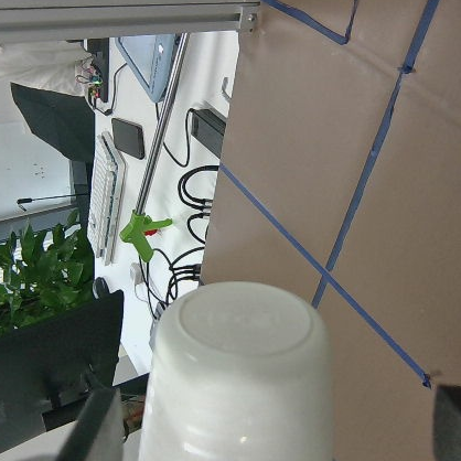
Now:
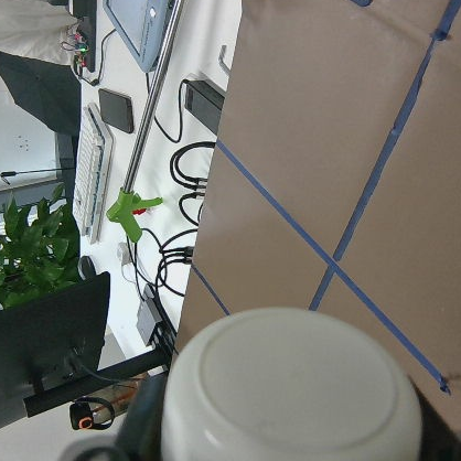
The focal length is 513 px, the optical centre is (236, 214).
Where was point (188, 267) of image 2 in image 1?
[196, 283]
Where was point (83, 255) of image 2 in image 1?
[97, 276]
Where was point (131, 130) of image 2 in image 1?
[142, 156]
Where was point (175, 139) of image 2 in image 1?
[183, 163]
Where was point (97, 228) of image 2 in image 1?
[111, 250]
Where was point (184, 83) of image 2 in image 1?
[190, 112]
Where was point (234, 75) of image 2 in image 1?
[234, 104]
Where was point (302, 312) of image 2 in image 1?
[254, 284]
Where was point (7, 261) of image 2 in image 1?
[23, 286]
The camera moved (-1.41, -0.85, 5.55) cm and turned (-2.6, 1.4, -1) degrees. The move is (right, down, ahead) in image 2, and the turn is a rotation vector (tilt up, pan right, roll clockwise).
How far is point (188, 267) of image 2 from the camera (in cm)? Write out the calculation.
Same point in image 1: (196, 283)
Lens distortion: small
Without the rotation = (196, 283) rotated by (2.6, -1.4, 1) degrees = (183, 259)
Shift in y = 259 - 267 = -8 px, too small to triangulate
Depth by eye: about 95.8 cm
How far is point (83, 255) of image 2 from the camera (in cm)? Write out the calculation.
Same point in image 1: (97, 276)
Lens distortion: small
Without the rotation = (97, 276) rotated by (2.6, -1.4, 1) degrees = (83, 250)
Shift in y = 250 - 255 = -5 px, too small to triangulate
Depth by eye: about 166.5 cm
